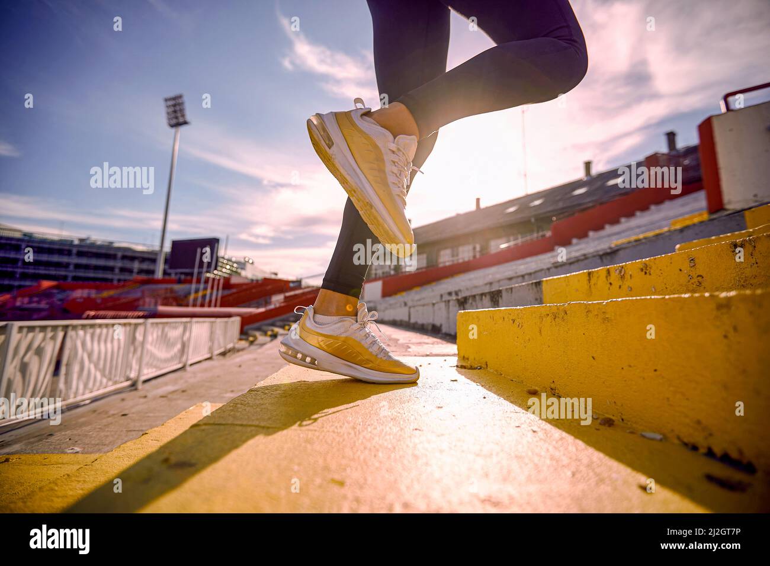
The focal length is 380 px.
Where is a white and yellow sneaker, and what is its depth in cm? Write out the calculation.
Location: (369, 169)
Edges: (336, 112), (413, 250)
Span in pixels = sqrt((413 - 336)**2 + (250 - 112)**2) = 158 px
Real span ~ 25.0 cm
Distance from the camera = focal length * real span / span in pixels = 380 * 25.0 / 158 = 60.1 cm
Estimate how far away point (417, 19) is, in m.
0.654
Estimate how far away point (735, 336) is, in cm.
49.9
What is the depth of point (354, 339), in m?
0.643
